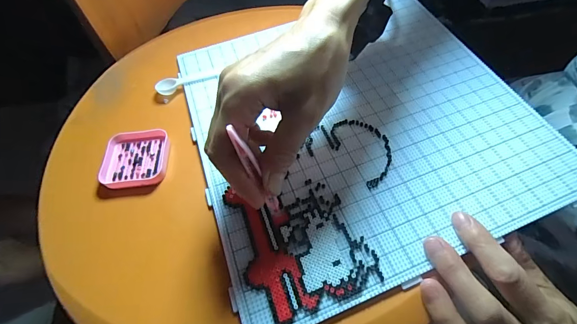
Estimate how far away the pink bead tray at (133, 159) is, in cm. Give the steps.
Edges: (101, 162), (168, 161)
Actual span ~ 5.6 cm
Span in pixels = sqrt((168 - 101)**2 + (162 - 161)**2) = 67 px
Focal length ~ 320 px
Depth = focal length * actual span / span in pixels = 320 * 5.6 / 67 = 26.7 cm
